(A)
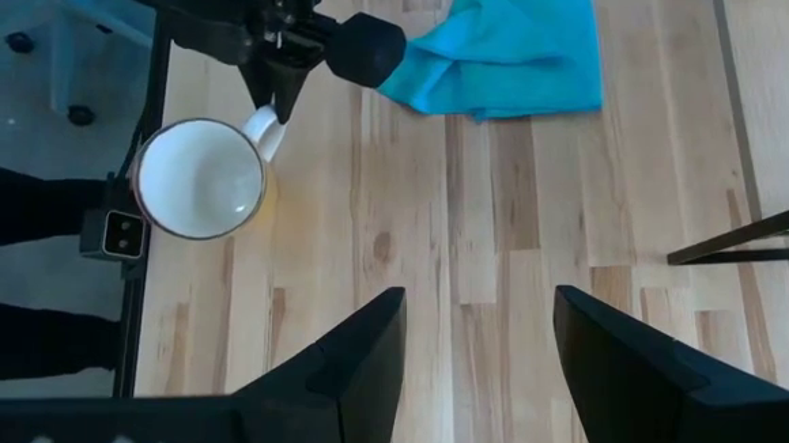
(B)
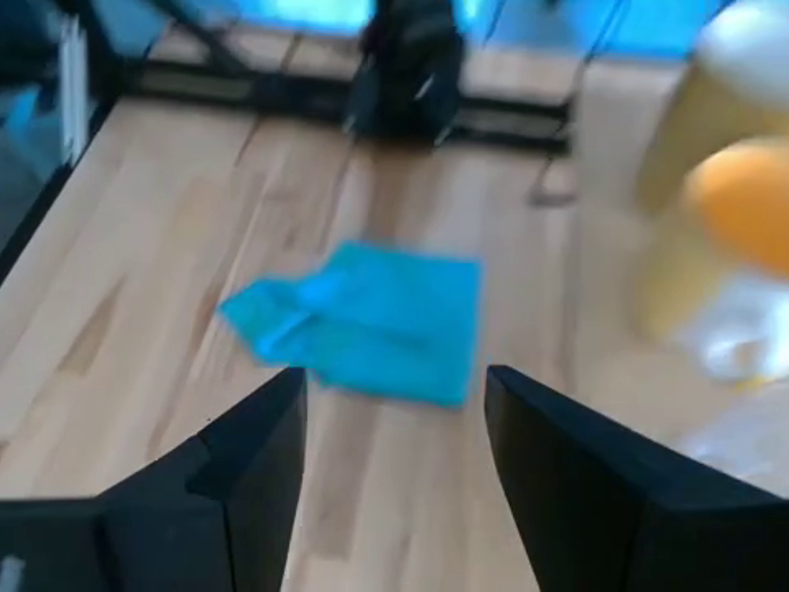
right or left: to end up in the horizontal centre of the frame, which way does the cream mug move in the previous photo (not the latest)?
right
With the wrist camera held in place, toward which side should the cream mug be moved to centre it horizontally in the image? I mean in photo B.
left
